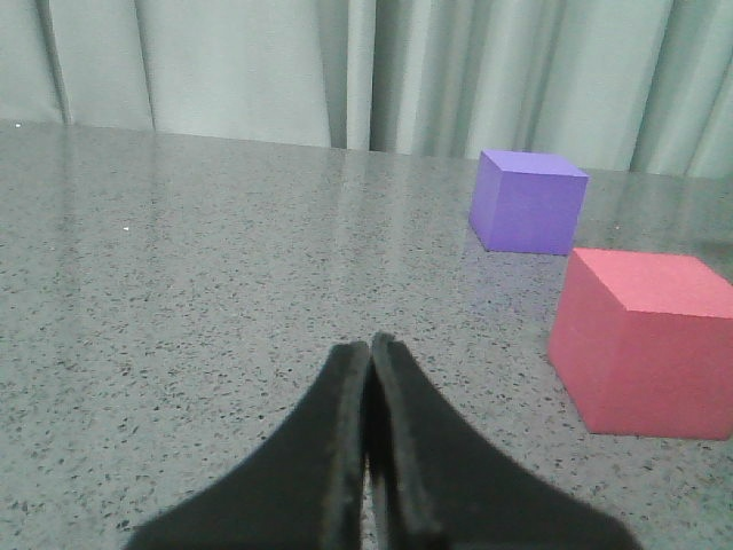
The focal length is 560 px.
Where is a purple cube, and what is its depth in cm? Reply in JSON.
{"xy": [528, 195], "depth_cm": 38.6}
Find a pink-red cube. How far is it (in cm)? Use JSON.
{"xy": [643, 335], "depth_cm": 21.6}
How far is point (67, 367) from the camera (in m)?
0.243
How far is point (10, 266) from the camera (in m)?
0.321
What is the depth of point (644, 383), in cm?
22.5
